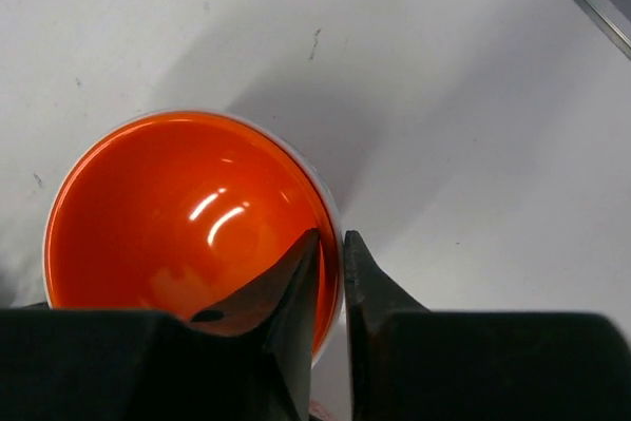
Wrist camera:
How far past the fingertips, in the pointing direction, is the orange bowl seen at (186, 202)?
Answer: 3 centimeters
can u tell if the orange bowl seen at (186, 202) is left or right of gripper
a) right
b) left
Answer: b
